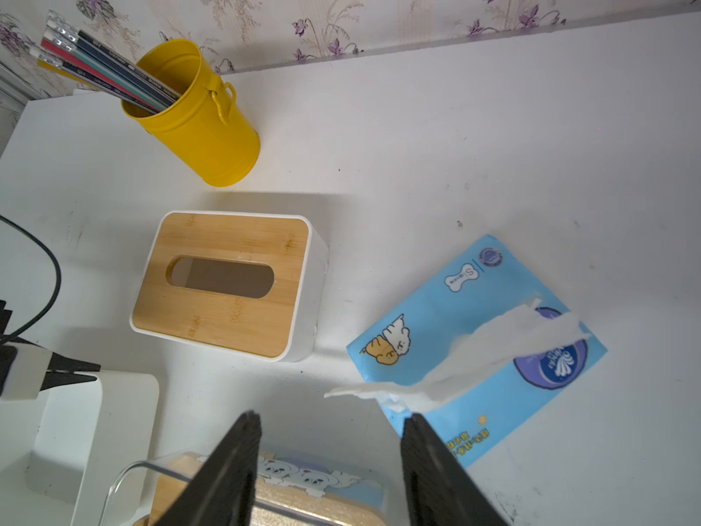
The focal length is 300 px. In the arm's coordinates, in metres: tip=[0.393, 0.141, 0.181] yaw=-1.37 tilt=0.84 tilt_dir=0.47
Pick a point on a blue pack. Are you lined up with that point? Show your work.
Blue pack: pixel (485, 283)
Where the gripper would land if lowered straight down: (383, 394)
Gap right in the picture ≈ 0.078 m
Gap up in the picture ≈ 0.070 m
Picture right, in the arm's axes = (cos(yaw), sin(yaw)) = (cos(-1.37), sin(-1.37)) = (0.199, -0.980)
Picture up, in the arm's axes = (-sin(yaw), cos(yaw)) = (0.980, 0.199)
Move = gap right × picture right + gap up × picture up = 0.078 × (0.199, -0.980) + 0.070 × (0.980, 0.199) = (0.084, -0.063) m
Target = tip + move = (0.393, 0.141) + (0.084, -0.063) = (0.477, 0.078) m
Length of the move = √(0.084² + (-0.063)²) = 0.105 m
Lined up (within 0.02 m)? 0.105 ≥ 0.02, so no
